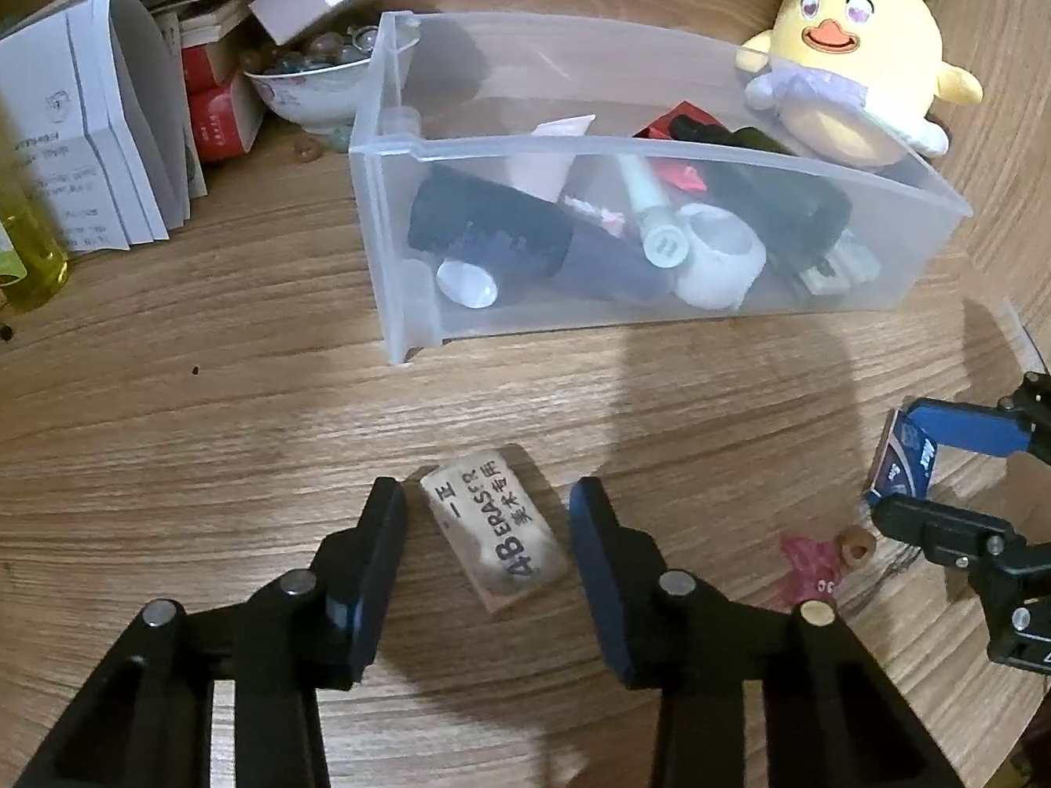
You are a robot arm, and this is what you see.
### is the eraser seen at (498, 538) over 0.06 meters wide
no

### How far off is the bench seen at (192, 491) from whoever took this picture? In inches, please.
about 5.0 inches

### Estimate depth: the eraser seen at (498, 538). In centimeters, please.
about 11.3 centimeters

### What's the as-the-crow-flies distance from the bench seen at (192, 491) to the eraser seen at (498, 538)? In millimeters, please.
about 96 millimeters

